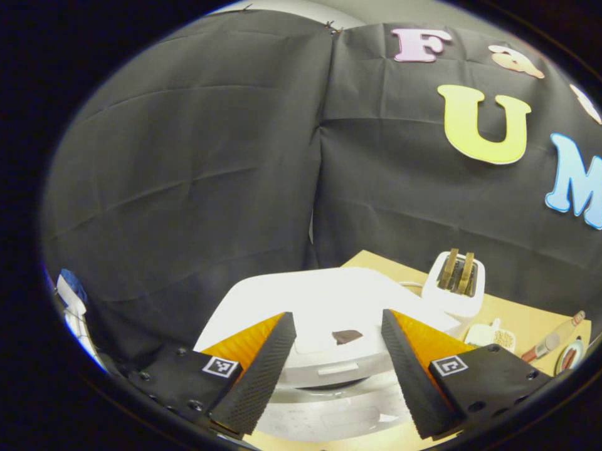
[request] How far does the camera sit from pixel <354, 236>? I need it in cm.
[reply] Around 66.6 centimetres.
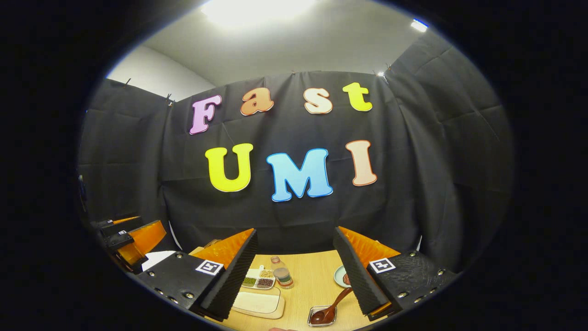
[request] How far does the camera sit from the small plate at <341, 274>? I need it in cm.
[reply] Around 46.7 centimetres.
